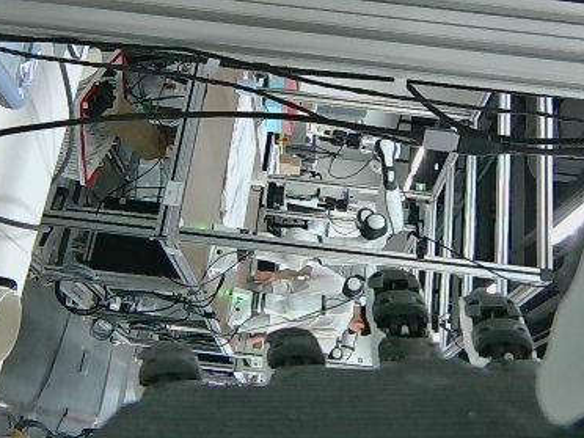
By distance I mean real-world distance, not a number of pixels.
distance from the point at column 388, row 5 to the point at column 140, row 30 is roughly 7 in
The estimated distance from the point at column 496, row 300 to the point at column 554, row 76 is 10 in.
The range from the camera to the point at column 554, row 76 is 19 in.
Relative to the camera, the point at column 187, row 236 sits at a depth of 86 in.
The z-distance from the camera to the point at column 383, row 407 is 4 in.
Measured from the camera, the point at column 496, row 300 is 10 in away.
The Euclidean distance from the point at column 187, row 236 to the point at column 383, row 407 measures 83 in.
